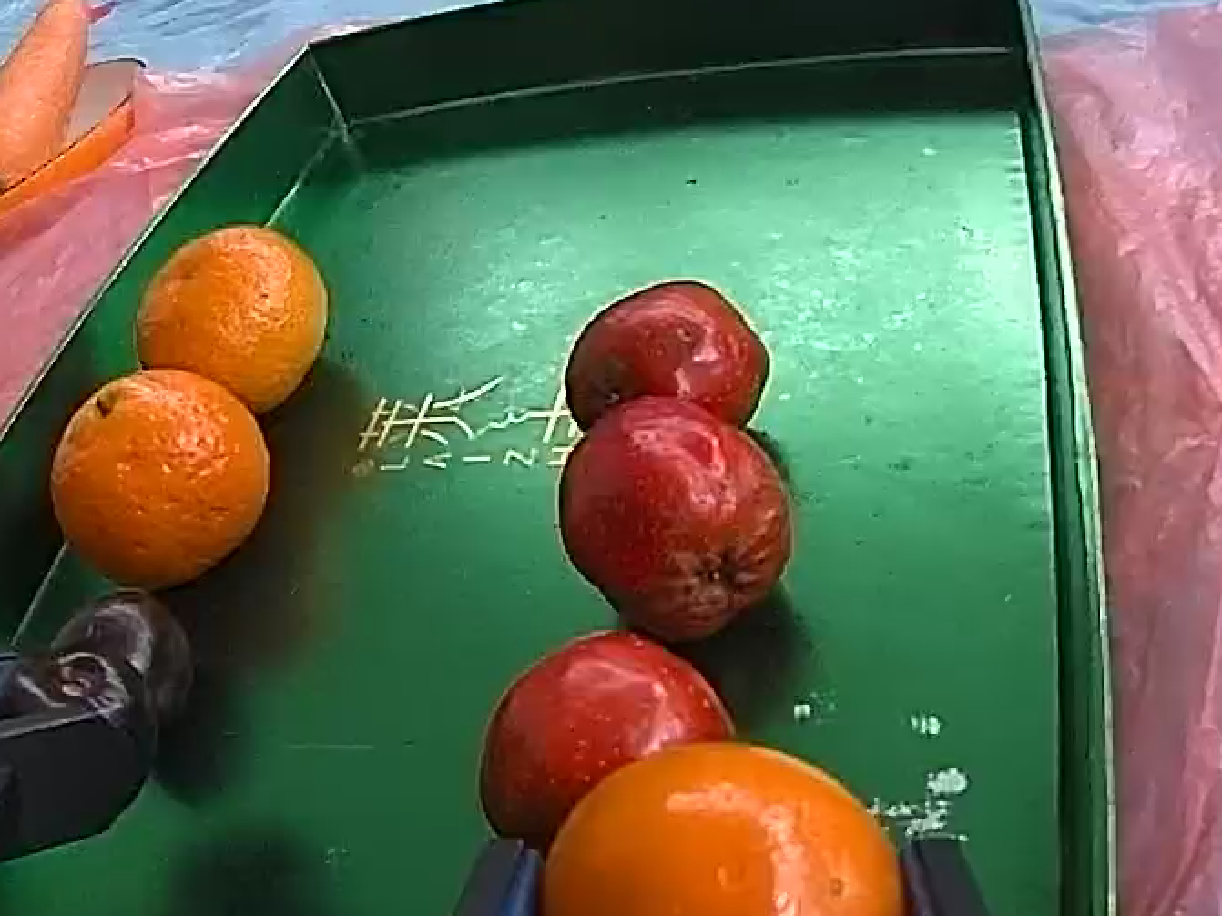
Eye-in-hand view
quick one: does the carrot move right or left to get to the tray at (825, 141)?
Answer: right
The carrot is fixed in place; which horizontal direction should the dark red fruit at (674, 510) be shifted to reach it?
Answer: left
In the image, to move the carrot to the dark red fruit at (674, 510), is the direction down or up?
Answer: down
